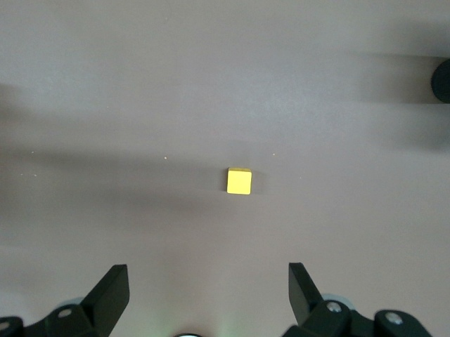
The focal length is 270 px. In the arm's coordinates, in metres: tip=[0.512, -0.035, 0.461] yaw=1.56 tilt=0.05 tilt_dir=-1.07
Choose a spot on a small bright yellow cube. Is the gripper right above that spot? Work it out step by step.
Small bright yellow cube: pixel (240, 177)
Where the gripper would land: (229, 169)
Error right in the image ≈ 0.023 m
Error up in the image ≈ -0.016 m
Image right, in the arm's axes = (cos(yaw), sin(yaw)) = (cos(1.56), sin(1.56)) = (0.011, 1.000)
Image up, in the arm's axes = (-sin(yaw), cos(yaw)) = (-1.000, 0.011)
Move = error right × image right + error up × image up = 0.023 × (0.011, 1.000) + (-0.016) × (-1.000, 0.011) = (0.016, 0.023) m
Target = tip + move = (0.512, -0.035) + (0.016, 0.023) = (0.528, -0.012) m
Length of the move = √(0.016² + 0.023²) = 0.028 m
Lined up (within 0.02 m)? 0.028 ≥ 0.02, so no
